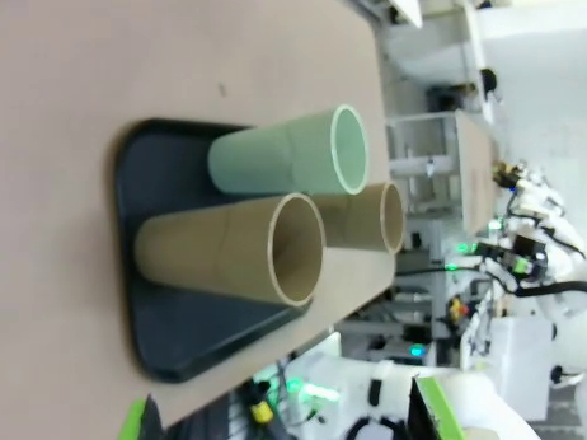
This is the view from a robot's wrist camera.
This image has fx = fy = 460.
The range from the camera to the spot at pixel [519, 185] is 7.0 feet.
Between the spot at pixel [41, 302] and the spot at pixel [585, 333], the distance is 14.6 feet.
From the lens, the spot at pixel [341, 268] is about 2.6 feet away.
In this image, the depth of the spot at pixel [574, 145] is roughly 12.7 feet.
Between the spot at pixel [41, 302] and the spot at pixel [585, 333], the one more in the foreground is the spot at pixel [41, 302].
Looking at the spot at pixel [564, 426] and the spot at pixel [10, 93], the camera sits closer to the spot at pixel [10, 93].
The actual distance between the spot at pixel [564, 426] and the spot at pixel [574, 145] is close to 8.9 feet.
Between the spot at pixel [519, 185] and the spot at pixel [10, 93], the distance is 7.4 feet.
